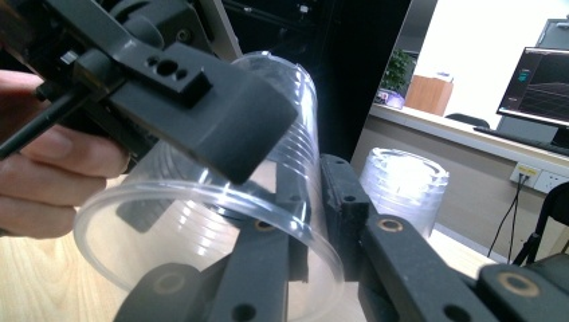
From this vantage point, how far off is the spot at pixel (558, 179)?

~43.5 inches.

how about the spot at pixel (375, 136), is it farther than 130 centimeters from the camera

Yes.

